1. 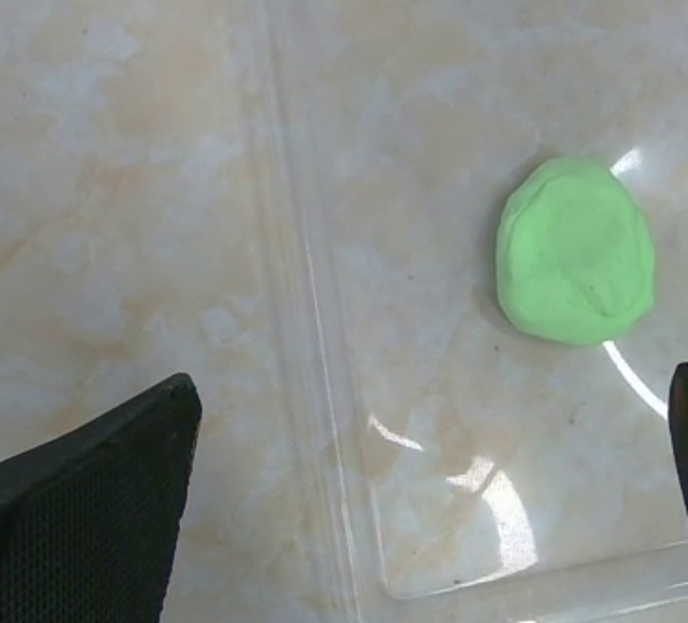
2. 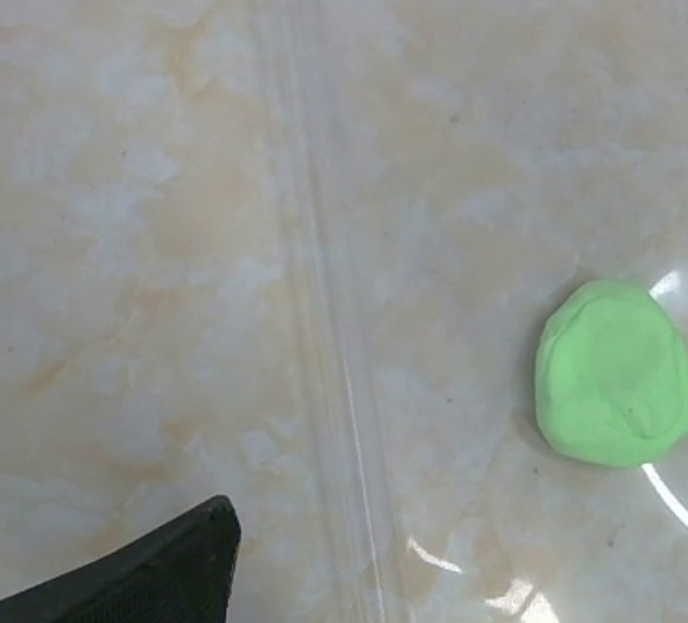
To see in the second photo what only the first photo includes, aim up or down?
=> Down
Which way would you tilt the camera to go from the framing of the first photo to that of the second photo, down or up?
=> Up
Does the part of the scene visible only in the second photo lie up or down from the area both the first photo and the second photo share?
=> Up
